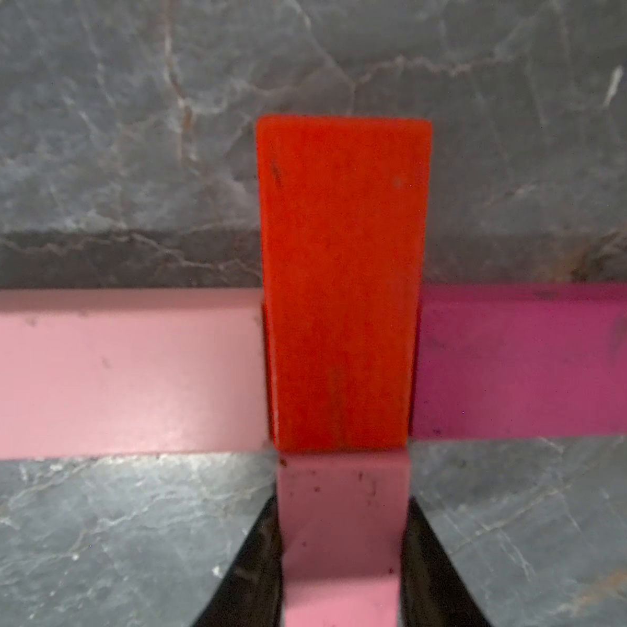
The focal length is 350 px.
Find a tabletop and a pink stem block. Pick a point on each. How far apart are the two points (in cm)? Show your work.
Tabletop: at (26, 543), depth: about 9.5 cm
Pink stem block: at (344, 543), depth: about 7.8 cm
Difference across the image: about 8.6 cm
Depth difference = 9.5 - 7.8 = 1.7 cm
Distance = sqrt(difference across the image^2 + depth difference^2) = sqrt(8.6^2 + 1.7^2) = 8.8 cm
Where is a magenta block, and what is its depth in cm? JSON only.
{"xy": [558, 359], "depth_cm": 7.0}
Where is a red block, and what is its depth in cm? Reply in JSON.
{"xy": [344, 283], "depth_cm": 6.1}
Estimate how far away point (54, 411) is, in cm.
6.7
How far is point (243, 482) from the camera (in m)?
0.09
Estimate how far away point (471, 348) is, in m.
0.07
